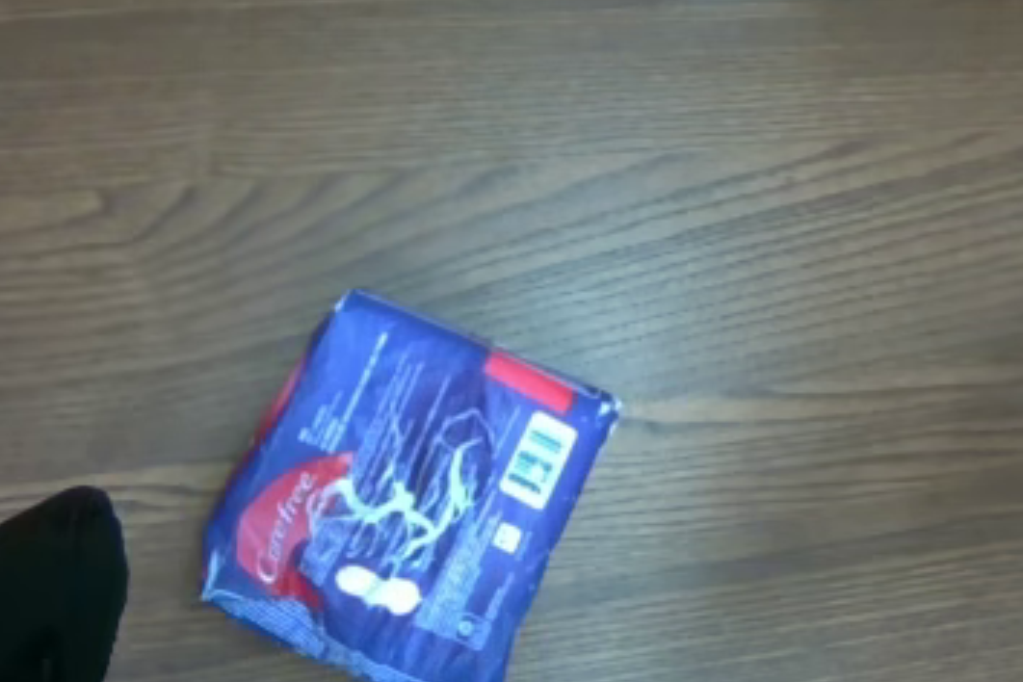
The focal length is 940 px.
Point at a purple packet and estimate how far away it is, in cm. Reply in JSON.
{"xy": [406, 484], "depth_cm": 34.4}
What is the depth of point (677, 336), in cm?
44.3
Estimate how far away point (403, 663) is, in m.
0.328
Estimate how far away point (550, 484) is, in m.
0.357
